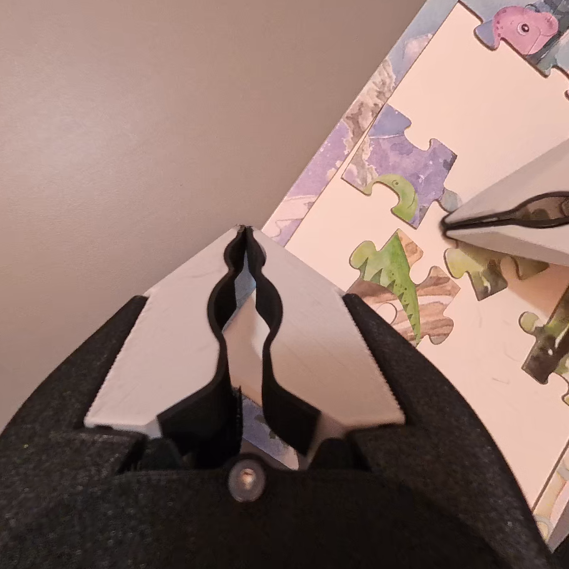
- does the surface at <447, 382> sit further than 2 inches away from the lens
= yes
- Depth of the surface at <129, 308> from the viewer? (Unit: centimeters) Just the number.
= 8.7
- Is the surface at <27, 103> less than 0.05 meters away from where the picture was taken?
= no
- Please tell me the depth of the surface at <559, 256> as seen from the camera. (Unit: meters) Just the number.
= 0.149
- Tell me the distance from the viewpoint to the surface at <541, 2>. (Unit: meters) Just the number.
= 0.188
